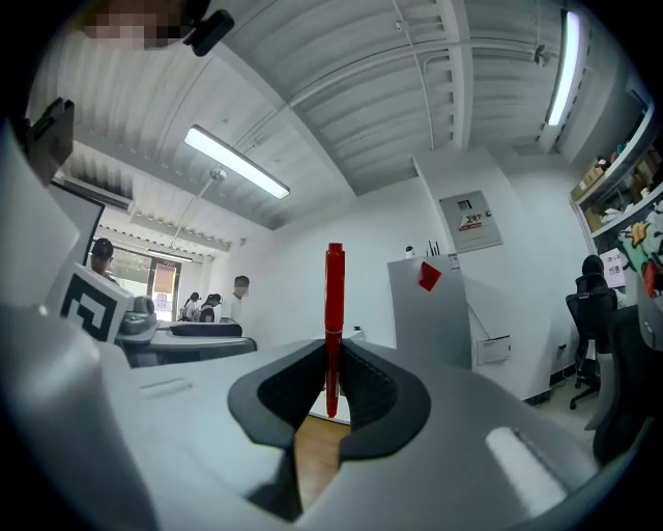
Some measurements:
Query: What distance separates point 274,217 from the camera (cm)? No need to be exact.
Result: 268 cm.
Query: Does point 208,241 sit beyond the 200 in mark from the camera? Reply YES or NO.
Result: NO.
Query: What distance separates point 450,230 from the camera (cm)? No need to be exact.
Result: 121 cm.
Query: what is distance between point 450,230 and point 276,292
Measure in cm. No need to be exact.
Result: 243 cm.
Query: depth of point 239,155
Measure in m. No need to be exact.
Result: 1.08 m.
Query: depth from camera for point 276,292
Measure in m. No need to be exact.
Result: 2.40 m.
